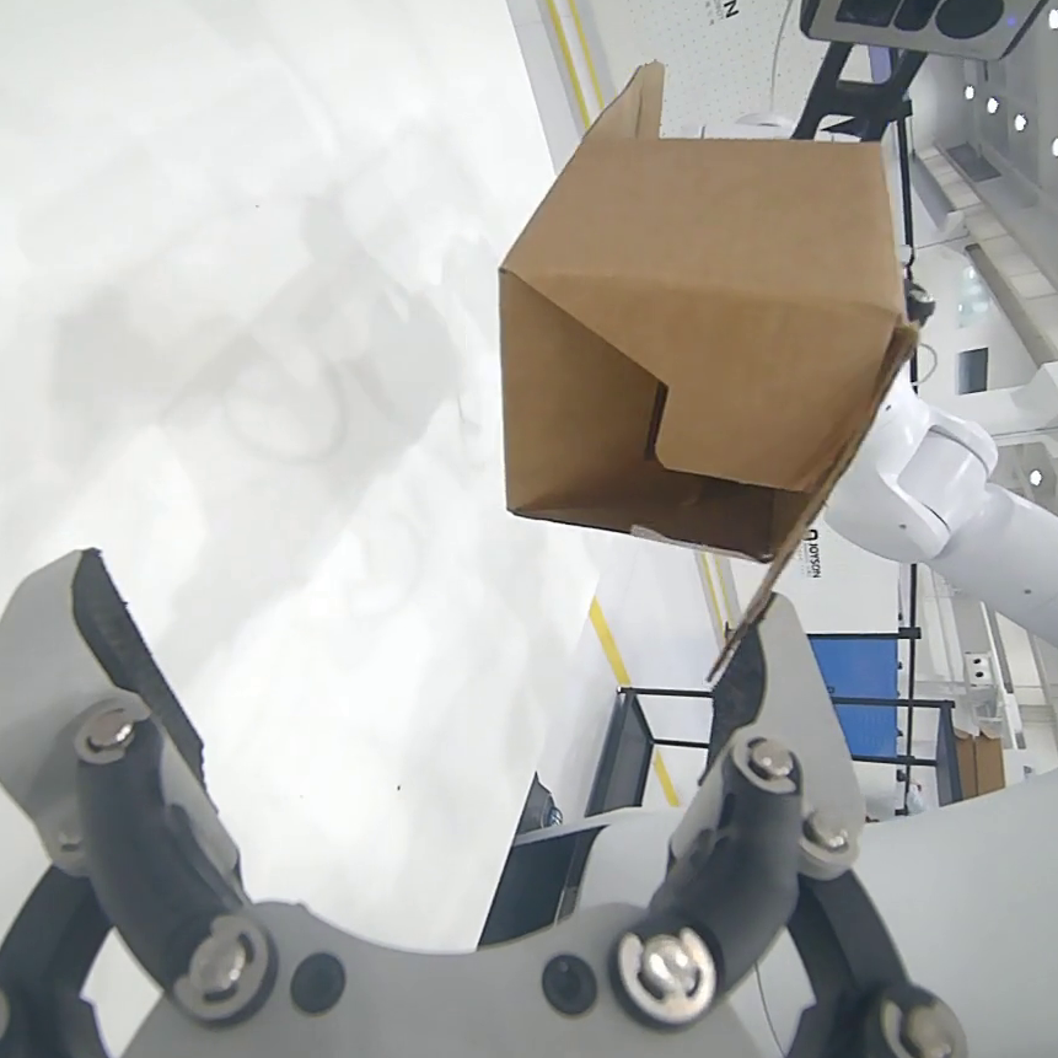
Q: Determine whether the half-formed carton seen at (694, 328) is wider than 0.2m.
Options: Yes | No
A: No
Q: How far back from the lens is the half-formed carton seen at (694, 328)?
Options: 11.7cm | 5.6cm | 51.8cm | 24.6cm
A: 11.7cm
